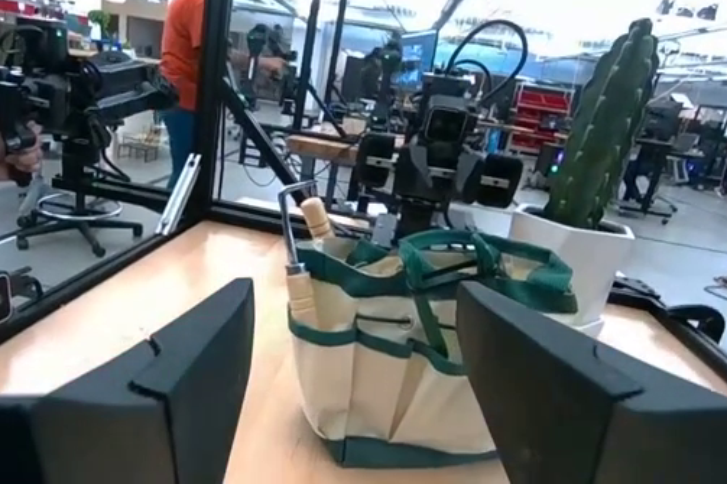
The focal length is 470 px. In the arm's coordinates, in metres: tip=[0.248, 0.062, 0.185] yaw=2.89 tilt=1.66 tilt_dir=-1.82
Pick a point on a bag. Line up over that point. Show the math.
Bag: pixel (390, 405)
Going straight down, the gripper lands: below the picture
Gap right in the picture ≈ 0.061 m
Gap up in the picture ≈ 0.173 m
Picture right, in the arm's axes = (cos(yaw), sin(yaw)) = (cos(2.89), sin(2.89)) = (-0.969, 0.249)
Picture up, in the arm's axes = (-sin(yaw), cos(yaw)) = (-0.249, -0.969)
Move = gap right · picture right + gap up · picture up = 0.061 · (-0.969, 0.249) + 0.173 · (-0.249, -0.969) = (-0.102, -0.152) m
New position = tip + move = (0.248, 0.062) + (-0.102, -0.152) = (0.146, -0.090) m
Length of the move = √((-0.102)² + (-0.152)²) = 0.183 m
Lined up before the move (within 0.02 m)? 0.183 ≥ 0.02, so no
